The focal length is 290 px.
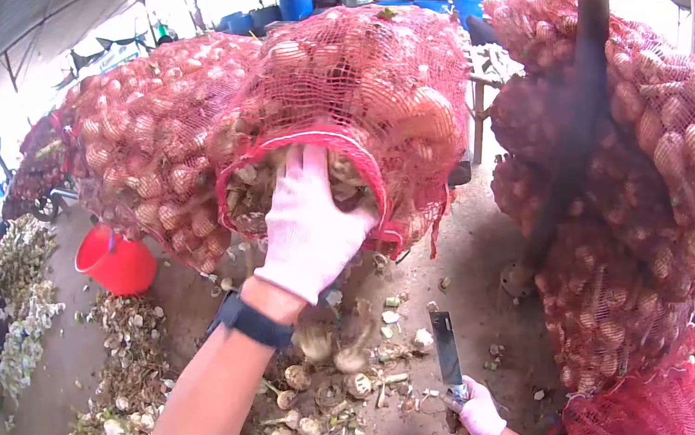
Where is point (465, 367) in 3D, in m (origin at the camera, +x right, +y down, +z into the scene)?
(0.291, 0.362, 0.592)

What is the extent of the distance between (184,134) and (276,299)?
0.341m

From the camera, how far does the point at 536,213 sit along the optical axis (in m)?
0.612

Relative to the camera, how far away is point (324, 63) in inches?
10.26

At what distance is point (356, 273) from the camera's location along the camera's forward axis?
839 millimetres

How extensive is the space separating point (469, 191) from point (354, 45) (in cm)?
96.7

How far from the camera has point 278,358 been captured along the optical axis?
0.681 metres

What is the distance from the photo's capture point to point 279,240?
0.224m

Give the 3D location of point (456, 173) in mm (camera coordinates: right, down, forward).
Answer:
(149, -62, 372)

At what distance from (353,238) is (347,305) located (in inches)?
22.72

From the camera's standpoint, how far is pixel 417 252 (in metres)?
0.872

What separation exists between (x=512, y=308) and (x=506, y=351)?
13.5 centimetres

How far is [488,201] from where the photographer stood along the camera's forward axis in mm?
973

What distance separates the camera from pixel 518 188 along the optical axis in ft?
2.190

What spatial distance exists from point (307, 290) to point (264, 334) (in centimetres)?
4.8

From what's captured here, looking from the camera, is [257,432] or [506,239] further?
[506,239]

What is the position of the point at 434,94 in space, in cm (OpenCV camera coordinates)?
(8.1, -11.5, 24.3)

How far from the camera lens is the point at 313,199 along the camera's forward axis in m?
0.225

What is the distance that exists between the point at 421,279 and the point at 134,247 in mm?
966
